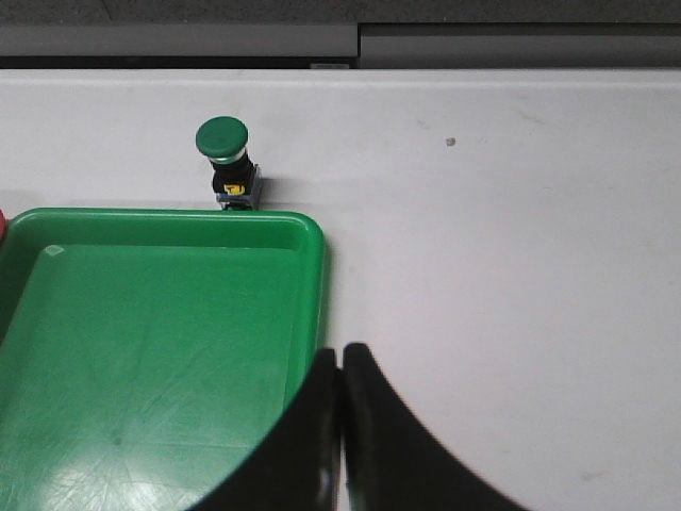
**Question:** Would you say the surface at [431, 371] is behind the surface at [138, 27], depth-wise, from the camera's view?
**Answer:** no

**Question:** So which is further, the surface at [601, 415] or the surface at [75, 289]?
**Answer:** the surface at [75, 289]

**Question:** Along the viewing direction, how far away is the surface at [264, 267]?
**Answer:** 40.7cm

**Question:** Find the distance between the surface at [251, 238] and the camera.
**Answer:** 41.0cm

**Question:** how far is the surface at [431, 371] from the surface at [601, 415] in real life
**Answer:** 11.0cm

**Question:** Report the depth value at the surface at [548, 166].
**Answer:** 44.8cm

